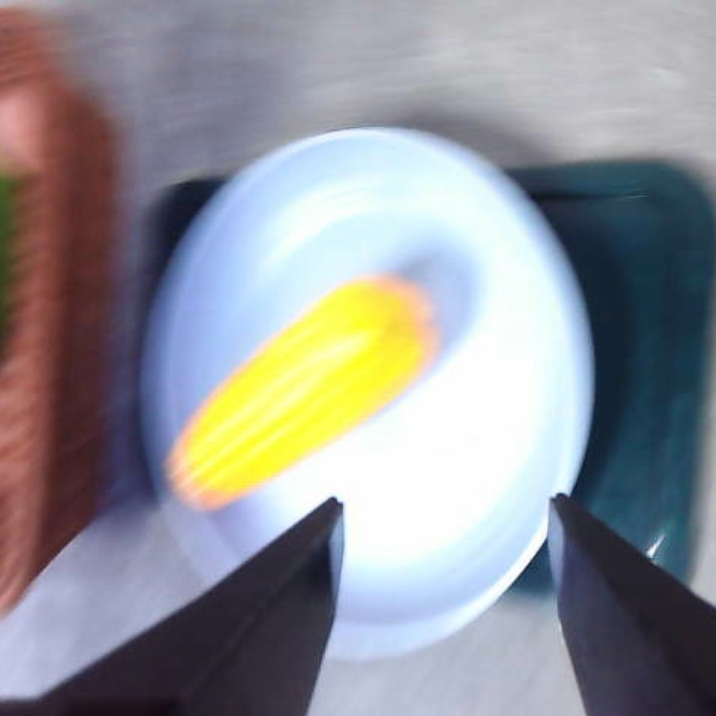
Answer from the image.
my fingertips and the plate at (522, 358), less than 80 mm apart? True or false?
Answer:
false
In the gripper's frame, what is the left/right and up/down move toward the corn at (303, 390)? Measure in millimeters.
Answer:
left: 51 mm; down: 27 mm
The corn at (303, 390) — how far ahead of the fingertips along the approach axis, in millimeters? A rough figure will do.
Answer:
117 mm
